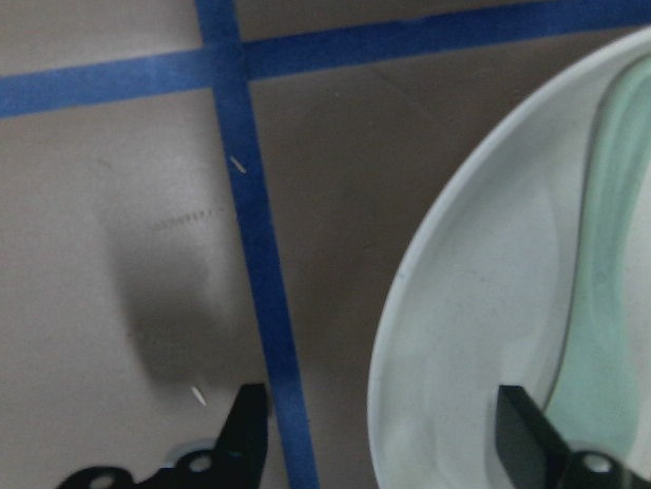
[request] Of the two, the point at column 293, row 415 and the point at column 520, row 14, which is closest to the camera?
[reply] The point at column 520, row 14 sits closer.
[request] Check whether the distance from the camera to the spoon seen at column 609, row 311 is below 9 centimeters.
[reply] No
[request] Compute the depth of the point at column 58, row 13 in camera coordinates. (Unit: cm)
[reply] About 13.4 centimeters from the camera.
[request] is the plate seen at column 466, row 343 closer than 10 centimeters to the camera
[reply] No
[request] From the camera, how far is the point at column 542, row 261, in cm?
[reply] The point at column 542, row 261 sits about 17.1 centimeters away.
